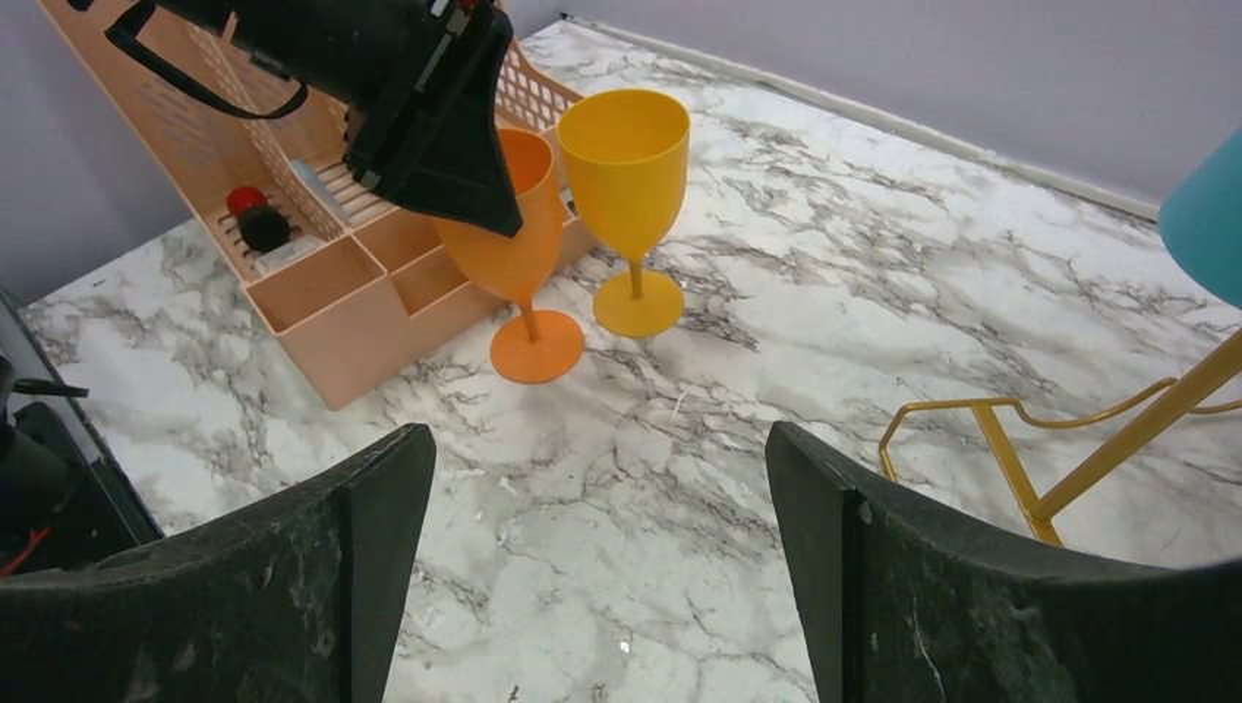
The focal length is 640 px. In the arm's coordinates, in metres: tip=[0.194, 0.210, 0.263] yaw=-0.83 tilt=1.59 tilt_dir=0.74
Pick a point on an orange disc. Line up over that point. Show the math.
Orange disc: at (532, 362)
Going straight down, the gripper lands at: (647, 699)
Offset right in the picture: about -0.082 m
Offset up in the picture: about 0.236 m
Picture right, in the arm's axes = (cos(yaw), sin(yaw)) = (cos(-0.83), sin(-0.83)) = (0.675, -0.738)
Picture up, in the arm's axes = (-sin(yaw), cos(yaw)) = (0.738, 0.675)
Move = offset right * picture right + offset up * picture up = -0.082 * (0.675, -0.738) + 0.236 * (0.738, 0.675) = (0.119, 0.220) m
Target = tip + move = (0.194, 0.210) + (0.119, 0.220) = (0.313, 0.430) m
Distance to move = sqrt(0.119^2 + 0.220^2) = 0.250 m
Lined up already (within 0.02 m)? 0.250 >= 0.02, so no
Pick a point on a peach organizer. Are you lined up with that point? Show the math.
Peach organizer: at (368, 300)
Going straight down, the gripper lands at: (647, 699)
Offset right in the picture: about -0.183 m
Offset up in the picture: about 0.234 m
Picture right, in the arm's axes = (cos(yaw), sin(yaw)) = (cos(-0.83), sin(-0.83)) = (0.675, -0.738)
Picture up, in the arm's axes = (-sin(yaw), cos(yaw)) = (0.738, 0.675)
Move = offset right * picture right + offset up * picture up = -0.183 * (0.675, -0.738) + 0.234 * (0.738, 0.675) = (0.049, 0.293) m
Target = tip + move = (0.194, 0.210) + (0.049, 0.293) = (0.243, 0.503) m
Distance to move = sqrt(0.049^2 + 0.293^2) = 0.297 m
Lined up (within 0.02 m)? 0.297 >= 0.02, so no
